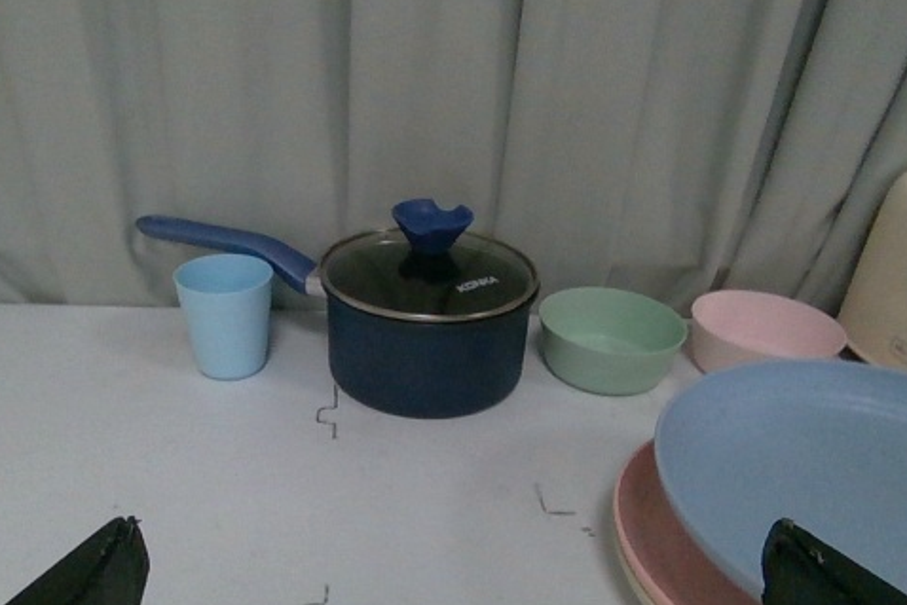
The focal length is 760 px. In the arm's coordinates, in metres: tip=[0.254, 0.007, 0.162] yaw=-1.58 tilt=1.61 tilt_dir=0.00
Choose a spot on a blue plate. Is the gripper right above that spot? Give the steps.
Blue plate: at (845, 469)
Where the gripper would land: below the image
Offset right in the image ~ 0.274 m
Offset up in the image ~ 0.278 m
Image right, in the arm's axes = (cos(yaw), sin(yaw)) = (cos(-1.58), sin(-1.58)) = (-0.009, -1.000)
Image up, in the arm's axes = (-sin(yaw), cos(yaw)) = (1.000, -0.009)
Move = offset right * image right + offset up * image up = 0.274 * (-0.009, -1.000) + 0.278 * (1.000, -0.009) = (0.276, -0.277) m
New position = tip + move = (0.254, 0.007) + (0.276, -0.277) = (0.530, -0.270) m
Distance to move = sqrt(0.276**2 + (-0.277)**2) = 0.391 m
Lined up (within 0.02 m)? 0.391 >= 0.02, so no
